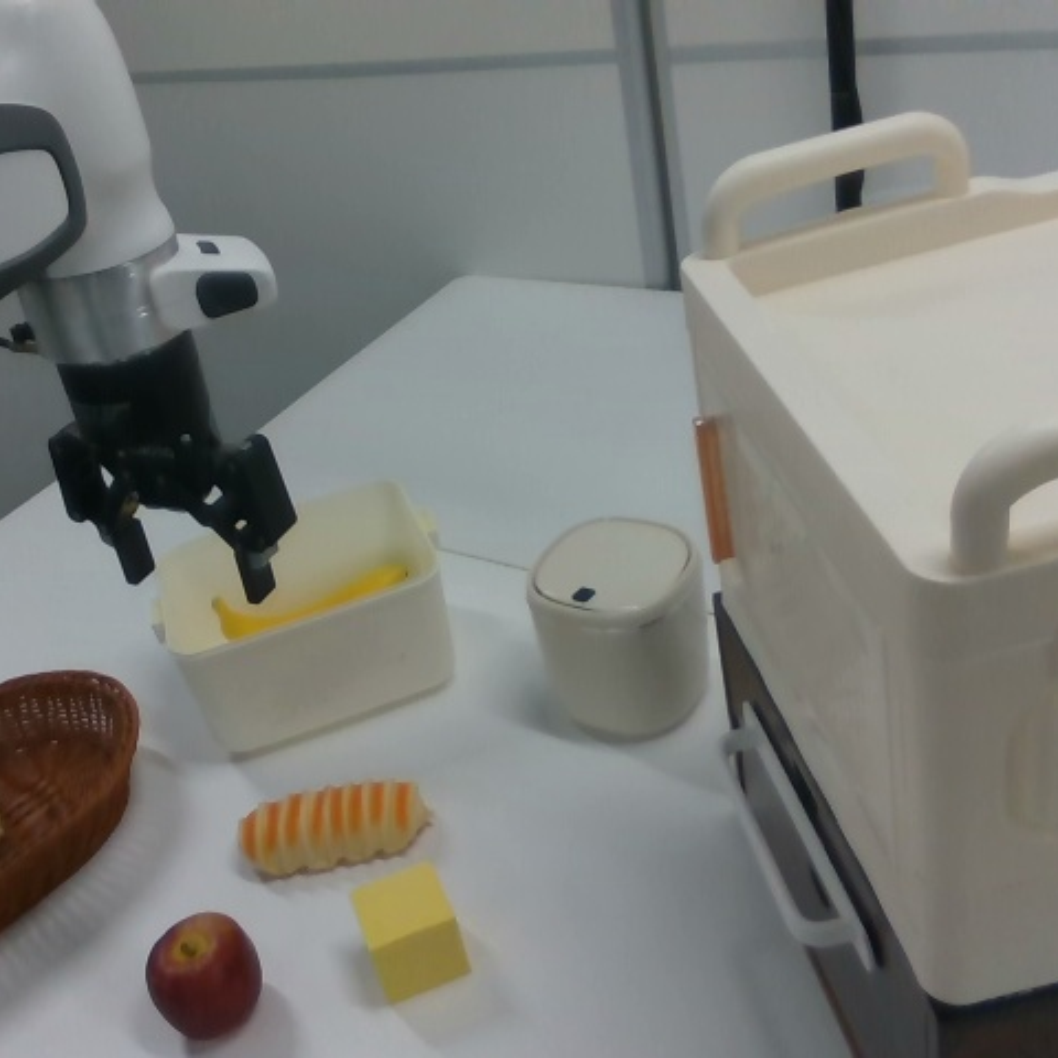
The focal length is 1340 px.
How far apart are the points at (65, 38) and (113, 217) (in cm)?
8.5
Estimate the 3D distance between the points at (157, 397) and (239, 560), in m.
0.110
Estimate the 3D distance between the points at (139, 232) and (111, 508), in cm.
18.2
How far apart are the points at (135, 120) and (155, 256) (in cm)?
6.7
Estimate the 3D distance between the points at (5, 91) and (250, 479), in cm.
23.1
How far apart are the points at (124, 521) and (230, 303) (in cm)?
17.7
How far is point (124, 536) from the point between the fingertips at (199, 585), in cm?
5.4
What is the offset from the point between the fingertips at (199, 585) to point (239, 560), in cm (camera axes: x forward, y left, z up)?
-4.6, -3.0, 1.6
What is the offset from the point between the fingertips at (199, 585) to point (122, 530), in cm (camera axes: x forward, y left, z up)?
-0.1, 4.7, 3.3
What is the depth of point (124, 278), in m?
0.670
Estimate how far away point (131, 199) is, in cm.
66.5
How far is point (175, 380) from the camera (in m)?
0.716
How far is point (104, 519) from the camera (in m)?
0.800
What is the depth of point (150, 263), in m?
0.678
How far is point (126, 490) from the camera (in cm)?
76.5
